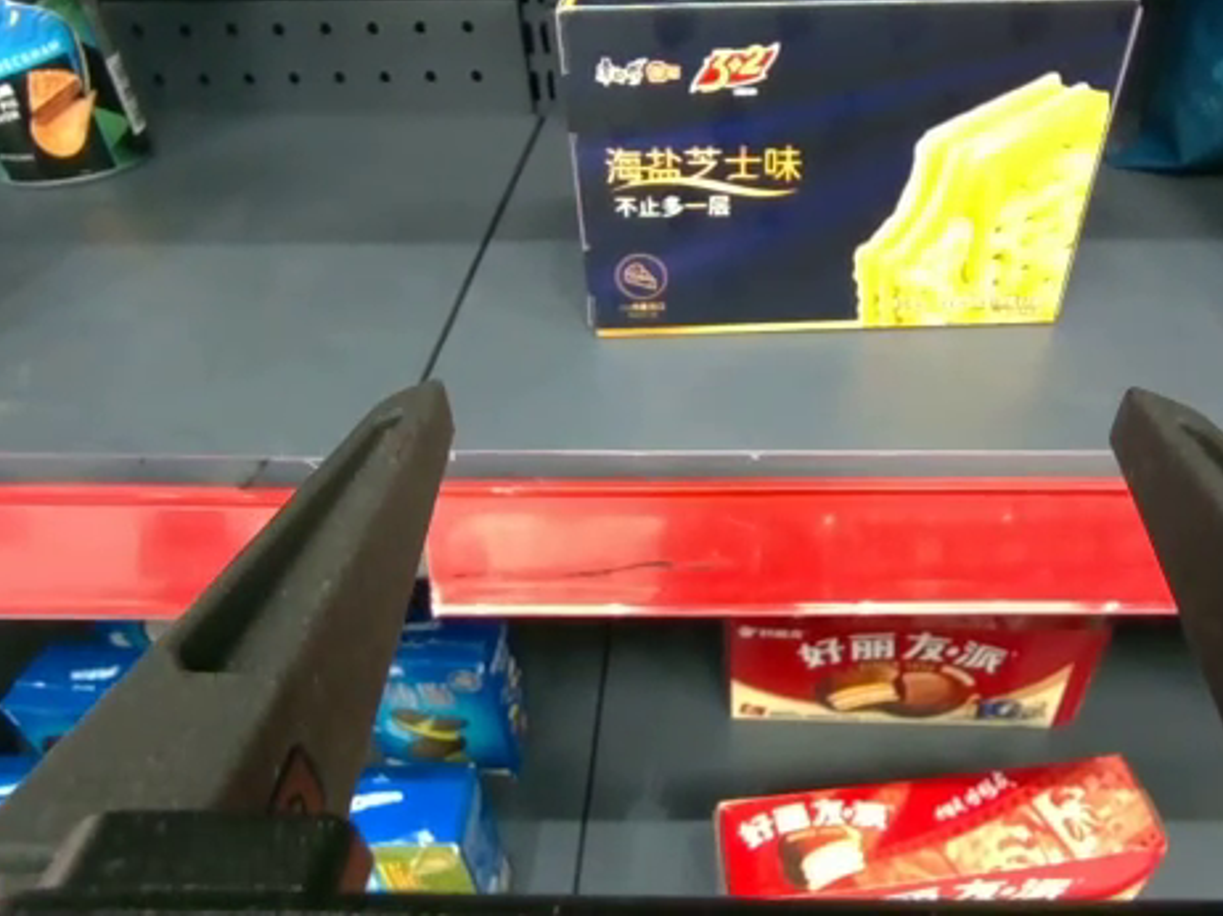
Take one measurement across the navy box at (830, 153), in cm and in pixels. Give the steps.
Actual size ≈ 17.1 cm
Edge pixels: (574, 161), (1103, 145)
Apparent size = sqrt((1103 - 574)^2 + (161 - 145)^2) = 529 px
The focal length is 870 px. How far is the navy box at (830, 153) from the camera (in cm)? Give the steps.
Depth = focal length * actual size / apparent size = 870 * 17.1 / 529 = 28.1 cm
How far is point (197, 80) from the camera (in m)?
0.47
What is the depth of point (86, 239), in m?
0.36
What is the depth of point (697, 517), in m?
0.26
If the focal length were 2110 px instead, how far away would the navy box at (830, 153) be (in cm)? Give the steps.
Depth = focal length * actual size / apparent size = 2110 * 17.1 / 529 = 68.2 cm
